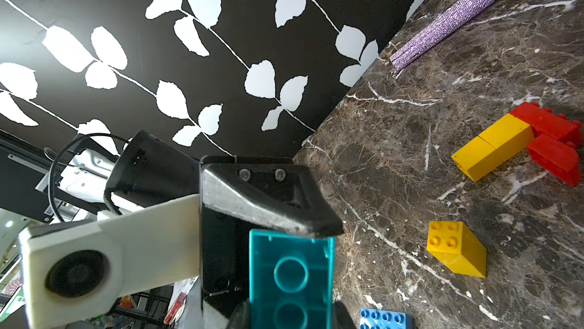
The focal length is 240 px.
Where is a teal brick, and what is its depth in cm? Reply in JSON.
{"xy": [290, 298], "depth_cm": 9.0}
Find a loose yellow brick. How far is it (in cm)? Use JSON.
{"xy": [455, 248], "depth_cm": 23.5}
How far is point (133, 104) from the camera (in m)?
0.64
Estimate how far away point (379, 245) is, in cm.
38.4
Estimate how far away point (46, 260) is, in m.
0.10
